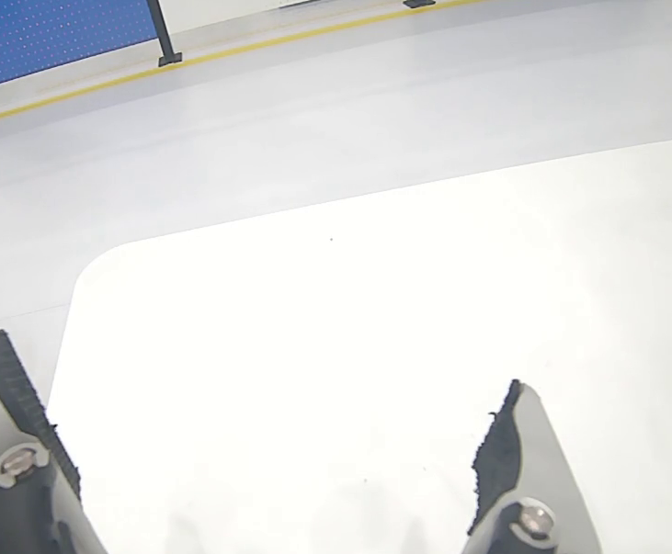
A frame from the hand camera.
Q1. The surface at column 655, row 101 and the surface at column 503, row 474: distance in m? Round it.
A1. 2.17

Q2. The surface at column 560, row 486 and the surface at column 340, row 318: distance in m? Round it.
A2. 0.23

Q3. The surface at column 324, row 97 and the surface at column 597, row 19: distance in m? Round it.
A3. 1.42

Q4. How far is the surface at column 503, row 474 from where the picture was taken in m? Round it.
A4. 0.10

